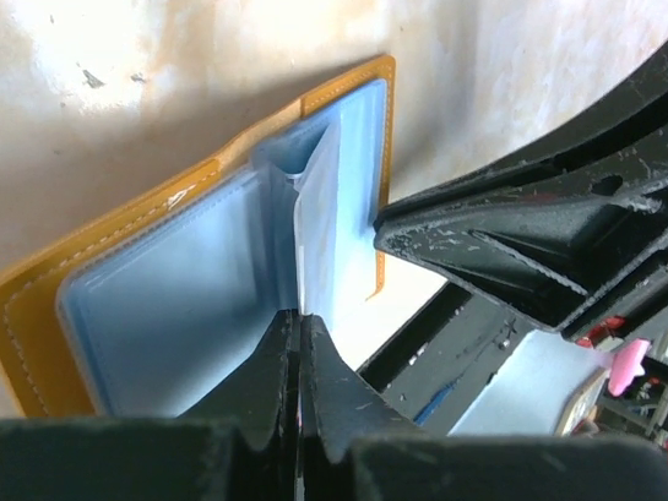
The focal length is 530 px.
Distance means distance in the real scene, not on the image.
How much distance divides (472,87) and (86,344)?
0.20 metres

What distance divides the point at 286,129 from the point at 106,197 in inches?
2.33

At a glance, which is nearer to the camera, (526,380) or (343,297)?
(343,297)

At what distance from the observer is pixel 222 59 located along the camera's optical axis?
0.462 ft

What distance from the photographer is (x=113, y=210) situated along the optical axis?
132mm

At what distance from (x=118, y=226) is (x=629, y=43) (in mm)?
386

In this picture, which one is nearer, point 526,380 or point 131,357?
point 131,357

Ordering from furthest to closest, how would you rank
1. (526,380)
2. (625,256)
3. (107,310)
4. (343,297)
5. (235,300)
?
(526,380) > (343,297) > (625,256) > (235,300) > (107,310)

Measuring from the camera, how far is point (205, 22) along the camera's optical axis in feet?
0.44

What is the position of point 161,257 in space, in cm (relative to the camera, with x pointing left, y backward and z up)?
(4.1, -12.3, -0.2)

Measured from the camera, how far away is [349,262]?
0.687 ft

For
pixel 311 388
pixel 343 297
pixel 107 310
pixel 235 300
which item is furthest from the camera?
pixel 343 297

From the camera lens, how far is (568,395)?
0.72 metres

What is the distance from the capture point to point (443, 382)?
35.4 cm

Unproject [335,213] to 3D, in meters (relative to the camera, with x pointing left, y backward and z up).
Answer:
(0.000, -0.186, 0.013)

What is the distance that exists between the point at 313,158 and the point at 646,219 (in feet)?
0.37

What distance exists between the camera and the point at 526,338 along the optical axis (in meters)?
0.45

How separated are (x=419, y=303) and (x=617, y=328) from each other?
102 mm

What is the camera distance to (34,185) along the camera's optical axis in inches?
4.54

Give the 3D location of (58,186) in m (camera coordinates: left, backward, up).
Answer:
(0.065, -0.119, 0.015)

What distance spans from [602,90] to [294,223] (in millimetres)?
321

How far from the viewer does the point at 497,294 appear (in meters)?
0.21

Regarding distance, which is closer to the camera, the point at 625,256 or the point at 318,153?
the point at 318,153
